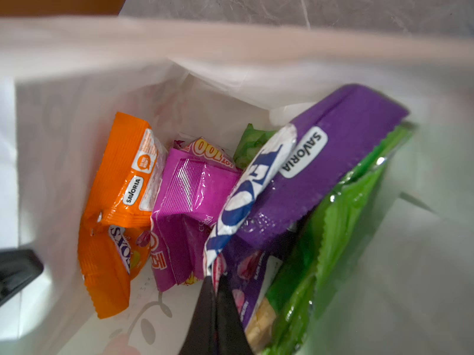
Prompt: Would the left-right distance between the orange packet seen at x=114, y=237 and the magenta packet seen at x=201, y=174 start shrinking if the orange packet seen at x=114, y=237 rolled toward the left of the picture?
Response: no

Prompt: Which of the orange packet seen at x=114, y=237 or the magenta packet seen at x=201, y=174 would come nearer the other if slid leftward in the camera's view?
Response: the magenta packet

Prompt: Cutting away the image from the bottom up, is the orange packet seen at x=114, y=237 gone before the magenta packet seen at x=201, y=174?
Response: yes

